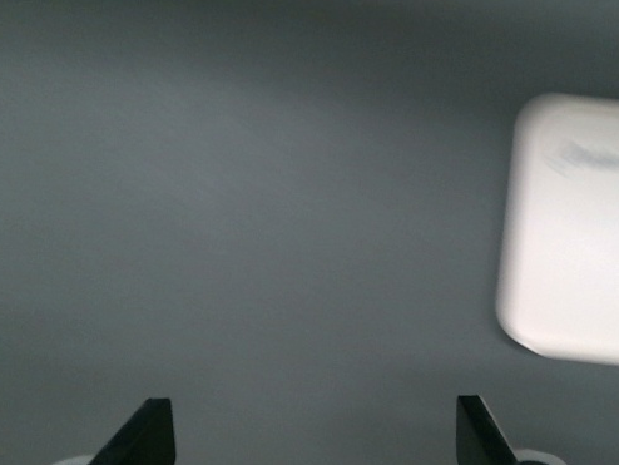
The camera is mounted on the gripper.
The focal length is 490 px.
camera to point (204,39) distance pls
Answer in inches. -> 17.7 inches
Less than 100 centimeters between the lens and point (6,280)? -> yes
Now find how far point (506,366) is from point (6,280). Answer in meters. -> 0.457 meters
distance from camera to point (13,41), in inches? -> 18.5 inches
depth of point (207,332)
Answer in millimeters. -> 439 millimeters
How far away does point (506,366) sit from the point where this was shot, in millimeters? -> 407 millimeters
